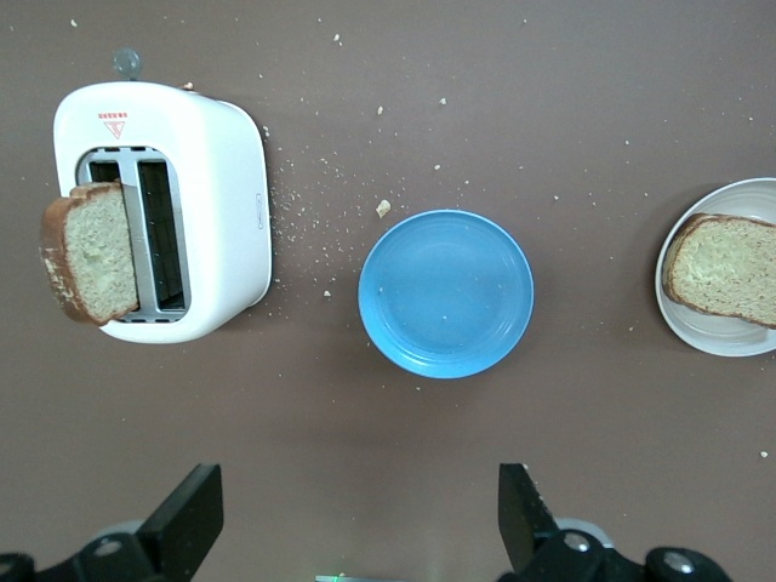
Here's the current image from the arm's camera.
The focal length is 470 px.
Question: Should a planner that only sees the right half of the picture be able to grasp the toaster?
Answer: No.

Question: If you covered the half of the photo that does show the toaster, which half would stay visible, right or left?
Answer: Right.

